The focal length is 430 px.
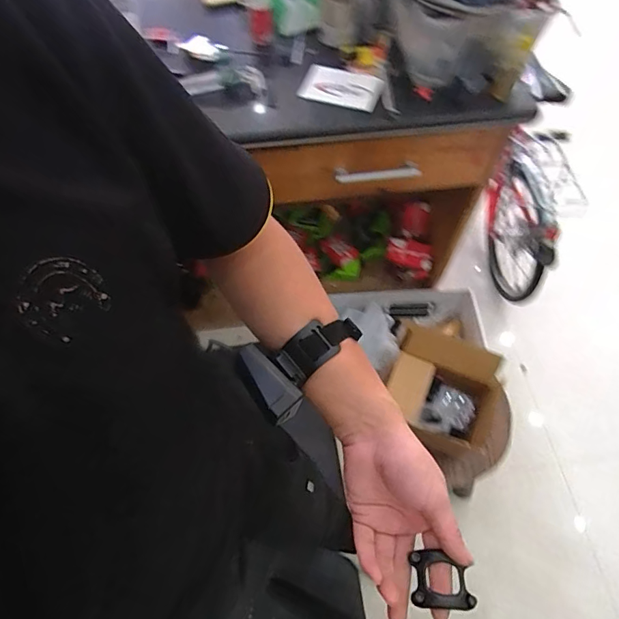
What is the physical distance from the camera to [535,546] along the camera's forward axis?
1.237 m

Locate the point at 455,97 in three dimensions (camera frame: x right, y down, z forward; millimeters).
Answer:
(303, -438, 889)

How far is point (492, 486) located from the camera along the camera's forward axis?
1.342 meters

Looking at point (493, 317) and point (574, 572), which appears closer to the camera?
point (574, 572)

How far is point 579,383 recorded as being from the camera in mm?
1556

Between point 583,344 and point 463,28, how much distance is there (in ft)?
4.459

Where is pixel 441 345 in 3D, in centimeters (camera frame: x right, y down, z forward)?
(31.8, 8.7, 102.1)

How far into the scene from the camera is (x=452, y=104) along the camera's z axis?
88.4cm

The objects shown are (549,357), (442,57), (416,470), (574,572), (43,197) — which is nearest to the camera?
(43,197)

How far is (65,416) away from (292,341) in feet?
0.659

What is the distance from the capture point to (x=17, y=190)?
0.163m

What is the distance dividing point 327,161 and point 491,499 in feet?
3.668

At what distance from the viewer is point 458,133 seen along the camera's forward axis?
0.905m

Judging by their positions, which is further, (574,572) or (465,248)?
(465,248)

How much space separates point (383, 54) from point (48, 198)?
944 mm

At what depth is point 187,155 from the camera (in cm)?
25.4

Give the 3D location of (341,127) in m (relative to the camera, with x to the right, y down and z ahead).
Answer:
(0.065, -0.363, 0.857)

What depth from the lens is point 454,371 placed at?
39.89 inches

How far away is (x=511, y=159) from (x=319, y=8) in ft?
2.861

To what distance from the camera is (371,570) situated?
334 mm

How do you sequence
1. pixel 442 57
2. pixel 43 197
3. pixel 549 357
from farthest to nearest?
pixel 549 357, pixel 442 57, pixel 43 197

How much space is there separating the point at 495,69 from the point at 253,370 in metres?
0.860

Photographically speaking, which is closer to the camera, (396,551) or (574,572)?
(396,551)
